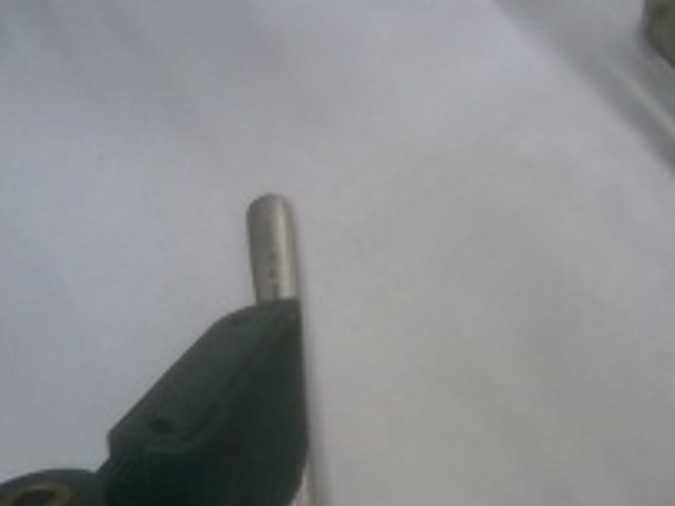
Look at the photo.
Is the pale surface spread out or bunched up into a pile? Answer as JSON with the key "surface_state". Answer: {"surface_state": "spread out"}
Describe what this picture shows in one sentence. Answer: A blurry view of a dark gripper finger beside a slim silver metal piece with a rounded end, over a pale whitish surface, with part of another object at the top right corner.
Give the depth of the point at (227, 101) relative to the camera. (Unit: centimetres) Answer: Around 24.3 cm.
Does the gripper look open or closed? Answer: It looks closed
